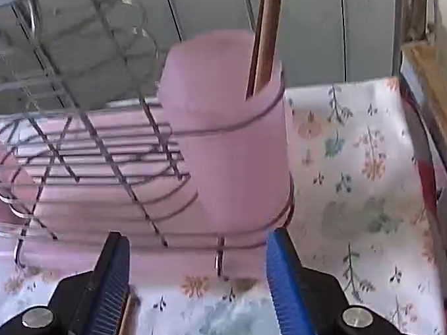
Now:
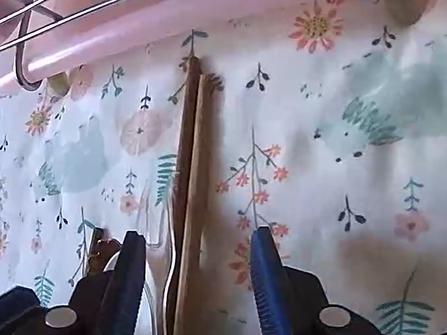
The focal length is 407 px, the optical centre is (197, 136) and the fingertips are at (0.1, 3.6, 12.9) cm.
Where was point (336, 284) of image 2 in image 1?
out of view
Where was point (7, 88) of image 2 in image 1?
[0, 259]
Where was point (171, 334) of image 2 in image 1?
out of view
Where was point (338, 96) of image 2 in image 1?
[199, 321]
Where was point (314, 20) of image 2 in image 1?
[195, 280]
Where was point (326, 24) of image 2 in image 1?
[200, 284]
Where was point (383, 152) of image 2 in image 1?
out of view
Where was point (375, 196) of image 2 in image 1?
out of view
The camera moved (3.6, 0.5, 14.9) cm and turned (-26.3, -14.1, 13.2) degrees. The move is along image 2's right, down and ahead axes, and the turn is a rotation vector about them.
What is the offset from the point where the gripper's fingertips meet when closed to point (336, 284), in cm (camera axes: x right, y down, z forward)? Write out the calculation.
In image 1: out of view, so can't triangulate
Estimated depth ≈ 12.3 cm
Right of the camera ≈ 4.6 cm
Down from the camera ≈ 4.9 cm
Offset = (right, down, depth) − fingertips = (4.6, 4.9, 12.3) − (0.1, 3.6, 12.9) = (4.5, 1.3, -0.6) cm
Between the fingers? maybe
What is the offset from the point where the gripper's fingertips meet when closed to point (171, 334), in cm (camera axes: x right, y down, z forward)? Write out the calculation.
In image 1: out of view, so can't triangulate
Estimated depth ≈ 14.4 cm
Right of the camera ≈ -1.0 cm
Down from the camera ≈ 7.6 cm
Offset = (right, down, depth) − fingertips = (-1.0, 7.6, 14.4) − (0.1, 3.6, 12.9) = (-1.1, 4.0, 1.5) cm
Between the fingers? no
